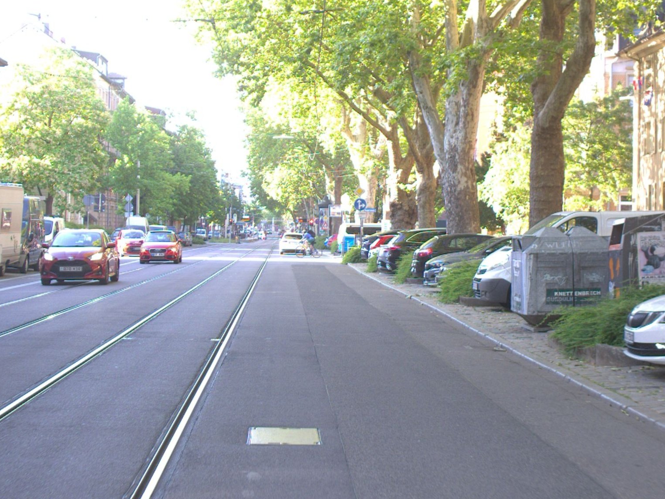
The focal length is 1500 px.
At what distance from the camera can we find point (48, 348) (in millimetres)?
17955

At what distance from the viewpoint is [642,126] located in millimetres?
76117

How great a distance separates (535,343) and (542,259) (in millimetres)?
2622

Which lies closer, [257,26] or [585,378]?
[585,378]

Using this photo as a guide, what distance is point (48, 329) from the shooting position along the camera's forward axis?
21.2 m

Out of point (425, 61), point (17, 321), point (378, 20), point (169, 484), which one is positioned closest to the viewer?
point (169, 484)

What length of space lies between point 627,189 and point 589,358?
194ft

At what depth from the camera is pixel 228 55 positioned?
58626mm

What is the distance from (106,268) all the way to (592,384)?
2509 cm

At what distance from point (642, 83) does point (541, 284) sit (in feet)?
183

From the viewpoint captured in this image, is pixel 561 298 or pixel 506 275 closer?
pixel 561 298

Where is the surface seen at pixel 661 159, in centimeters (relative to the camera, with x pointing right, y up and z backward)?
(1533, 416, -7030)

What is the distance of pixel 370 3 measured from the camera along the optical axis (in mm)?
57503

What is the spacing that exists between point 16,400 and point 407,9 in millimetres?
34929

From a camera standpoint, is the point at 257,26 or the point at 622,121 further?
the point at 622,121

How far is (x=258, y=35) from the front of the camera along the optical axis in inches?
2286

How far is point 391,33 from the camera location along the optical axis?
4606cm

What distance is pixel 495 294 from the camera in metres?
28.8

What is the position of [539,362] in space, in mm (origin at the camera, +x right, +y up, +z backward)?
(2555, -1383, -18586)

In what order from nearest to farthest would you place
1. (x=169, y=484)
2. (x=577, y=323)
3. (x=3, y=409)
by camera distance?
1. (x=169, y=484)
2. (x=3, y=409)
3. (x=577, y=323)

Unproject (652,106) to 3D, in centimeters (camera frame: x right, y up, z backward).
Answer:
(1528, 679, -7203)

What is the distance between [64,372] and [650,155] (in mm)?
59813

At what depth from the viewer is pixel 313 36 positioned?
5789cm
